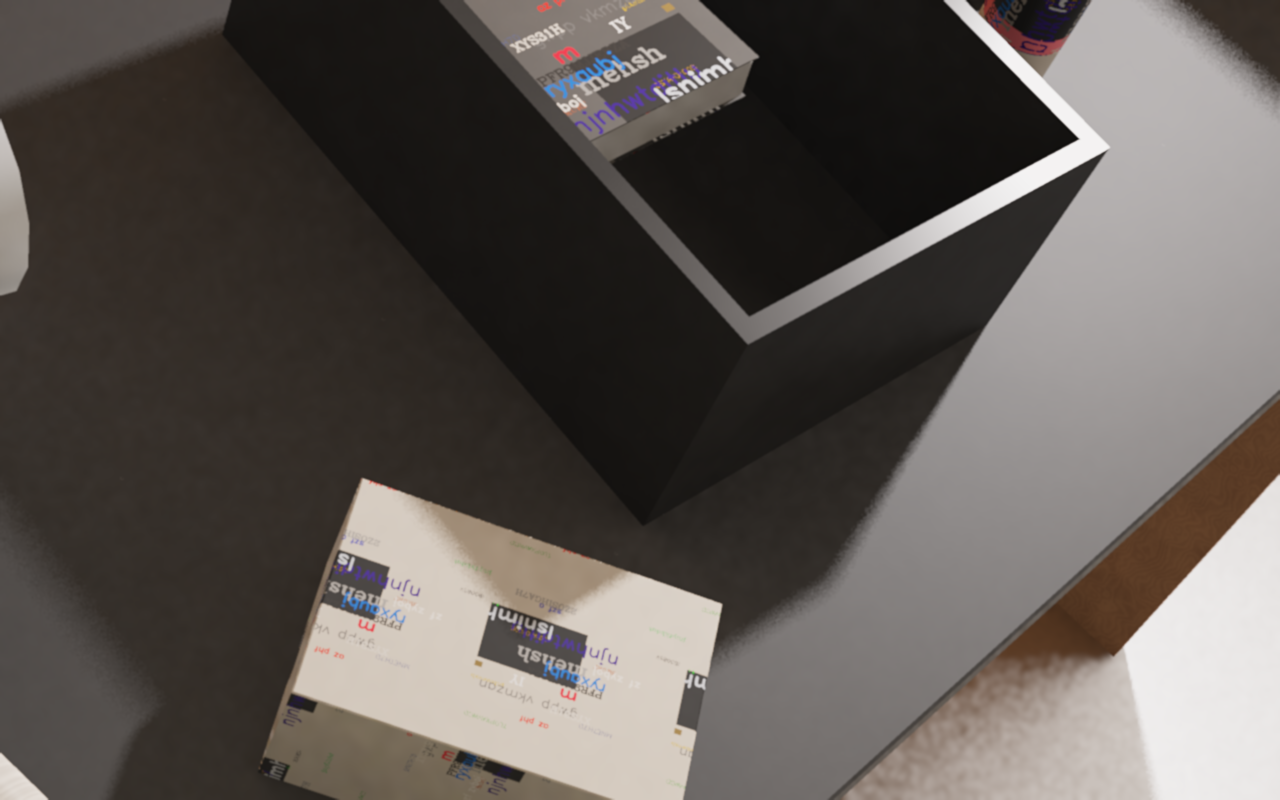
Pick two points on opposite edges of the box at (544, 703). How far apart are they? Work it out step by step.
Physical span: about 19.4 cm
Edges: (307, 624), (691, 752)
Span in the image = sqrt((691 - 307)^2 + (752 - 624)^2) = 405 px
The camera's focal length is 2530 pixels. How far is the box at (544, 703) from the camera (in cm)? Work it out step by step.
Distance = focal length * physical span / span in the image = 2530 * 19.4 / 405 = 121.2 cm
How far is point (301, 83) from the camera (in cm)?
147.0
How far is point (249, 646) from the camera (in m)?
1.274
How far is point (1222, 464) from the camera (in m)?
2.302
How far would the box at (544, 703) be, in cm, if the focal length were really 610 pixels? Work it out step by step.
Distance = focal length * physical span / span in the image = 610 * 19.4 / 405 = 29.2 cm
